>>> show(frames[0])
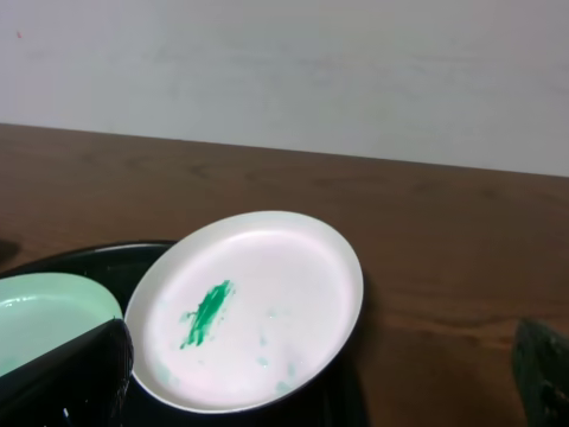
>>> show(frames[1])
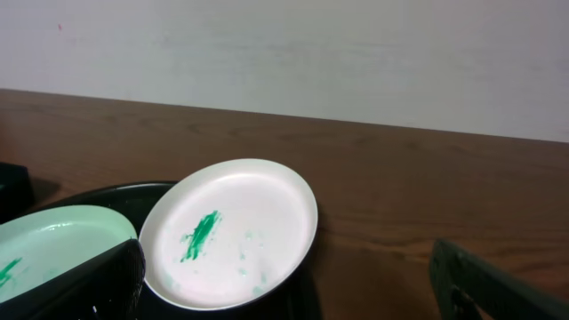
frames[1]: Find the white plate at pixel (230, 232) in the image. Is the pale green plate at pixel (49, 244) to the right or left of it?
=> left
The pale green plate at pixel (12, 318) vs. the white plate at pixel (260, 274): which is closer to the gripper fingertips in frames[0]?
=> white plate
